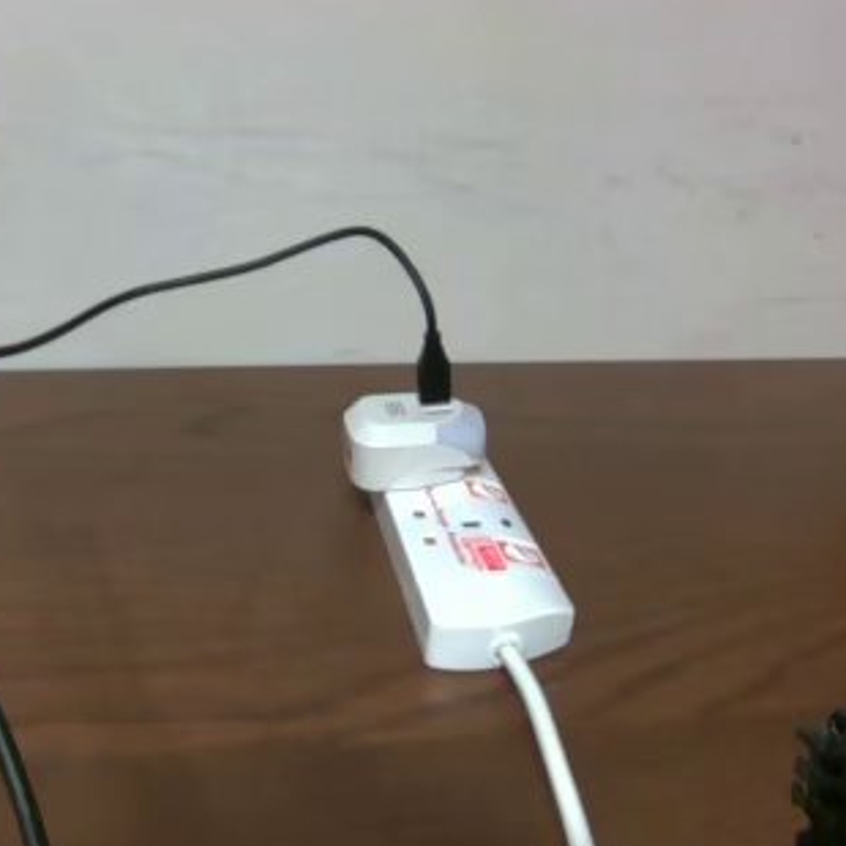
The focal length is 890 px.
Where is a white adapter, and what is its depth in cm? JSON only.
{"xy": [484, 593], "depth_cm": 35.4}
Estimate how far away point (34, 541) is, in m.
0.426
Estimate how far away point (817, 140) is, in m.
0.604
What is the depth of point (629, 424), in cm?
55.1
